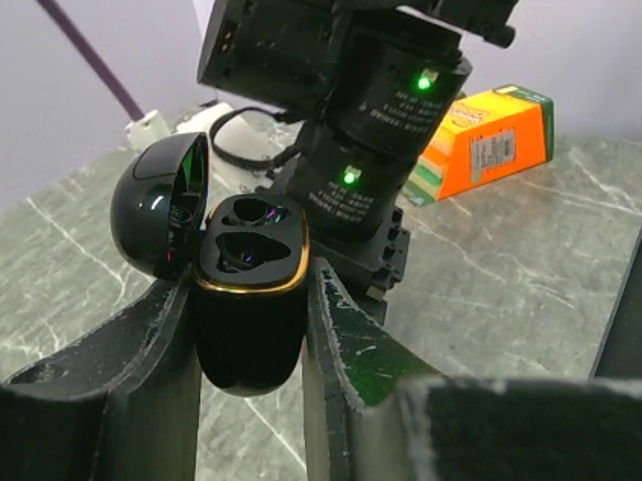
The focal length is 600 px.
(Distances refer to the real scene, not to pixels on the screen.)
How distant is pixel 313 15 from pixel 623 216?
0.393 meters

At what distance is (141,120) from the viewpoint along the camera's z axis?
312 mm

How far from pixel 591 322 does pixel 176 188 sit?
0.387m

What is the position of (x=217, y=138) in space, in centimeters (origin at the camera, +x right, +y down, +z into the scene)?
(-5.9, -5.8, 33.3)

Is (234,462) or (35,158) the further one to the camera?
(35,158)

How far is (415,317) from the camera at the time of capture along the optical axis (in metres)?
0.462

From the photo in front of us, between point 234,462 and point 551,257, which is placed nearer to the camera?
point 234,462

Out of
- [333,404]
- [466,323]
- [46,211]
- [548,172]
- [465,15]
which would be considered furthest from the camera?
[46,211]

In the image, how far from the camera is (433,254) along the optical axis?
0.527 metres

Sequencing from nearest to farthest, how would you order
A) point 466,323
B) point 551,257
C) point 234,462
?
point 234,462 < point 466,323 < point 551,257

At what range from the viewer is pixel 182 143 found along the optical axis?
12.3 cm

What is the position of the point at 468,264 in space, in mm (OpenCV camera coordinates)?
(122, 19, 507)

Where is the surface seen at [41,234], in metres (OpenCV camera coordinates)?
(-0.330, -0.007, 0.683)

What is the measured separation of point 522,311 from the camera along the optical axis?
1.477 ft

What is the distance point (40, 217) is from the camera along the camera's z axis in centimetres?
71.9

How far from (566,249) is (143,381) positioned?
19.05 inches

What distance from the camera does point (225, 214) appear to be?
13.6 cm

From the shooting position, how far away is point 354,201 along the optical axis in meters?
0.298

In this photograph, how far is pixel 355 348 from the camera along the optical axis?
0.294ft

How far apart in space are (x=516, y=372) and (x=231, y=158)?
9.22 inches

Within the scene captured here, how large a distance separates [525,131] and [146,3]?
589 mm

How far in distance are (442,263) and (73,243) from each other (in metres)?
0.405

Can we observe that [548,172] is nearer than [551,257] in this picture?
No
